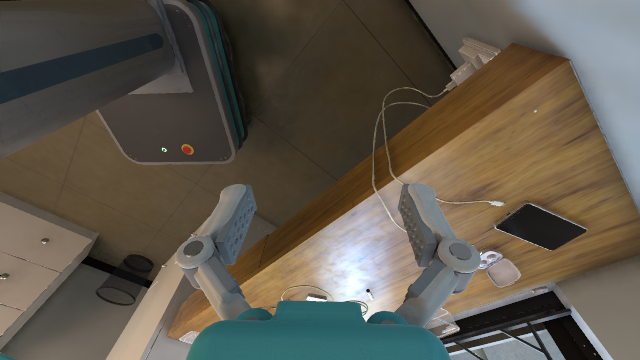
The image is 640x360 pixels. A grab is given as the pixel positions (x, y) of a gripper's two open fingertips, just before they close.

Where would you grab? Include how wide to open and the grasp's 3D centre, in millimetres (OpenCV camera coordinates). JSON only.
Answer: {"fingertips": [[521, 240], [563, 213]], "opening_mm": 90, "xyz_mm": [437, 94, 486]}

